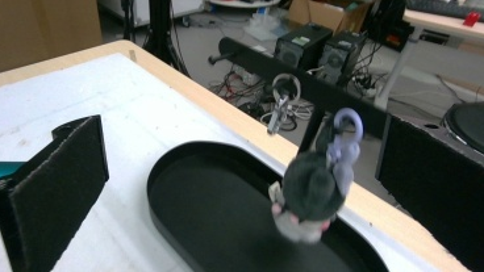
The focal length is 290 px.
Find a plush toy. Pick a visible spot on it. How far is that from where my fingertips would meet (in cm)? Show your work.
Where the fingertips would meet: pixel (233, 130), depth ≈ 11.2 cm
Plush toy: pixel (308, 200), depth ≈ 23.7 cm
Forward = object depth - fingertip depth = 23.7 - 11.2 = 12.5 cm
Right of the fingertips ≈ 7.2 cm
Down from the fingertips ≈ 6.6 cm
Straight-line distance = √(forward² + right² + down²) = √(12.5² + 7.2² + 6.6²) = 15.9 cm
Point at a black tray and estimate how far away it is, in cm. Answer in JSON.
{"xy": [209, 180], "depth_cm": 39.0}
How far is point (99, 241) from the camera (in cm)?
31.5
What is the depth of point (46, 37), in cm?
181.8
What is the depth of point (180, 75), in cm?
64.2
